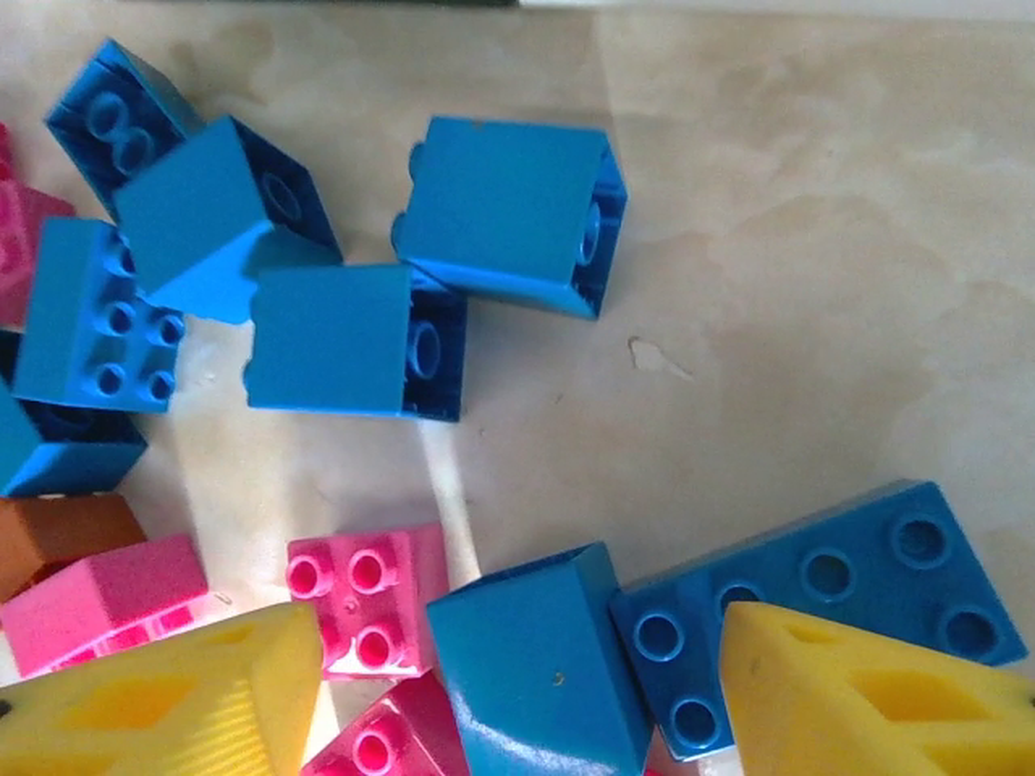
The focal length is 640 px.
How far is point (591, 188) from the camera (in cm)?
12.2
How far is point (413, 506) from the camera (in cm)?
16.0
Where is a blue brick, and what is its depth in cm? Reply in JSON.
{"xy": [515, 209], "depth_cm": 12.5}
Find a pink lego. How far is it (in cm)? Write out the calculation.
Location: (372, 582)
Edge pixels: (361, 534), (380, 676)
Apparent span = sqrt((380 - 361)^2 + (676 - 534)^2) = 143 px
Actual span ≈ 3.0 cm
Depth = focal length * actual span / apparent span = 640 * 3.0 / 143 = 13.4 cm
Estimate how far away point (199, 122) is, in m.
0.185
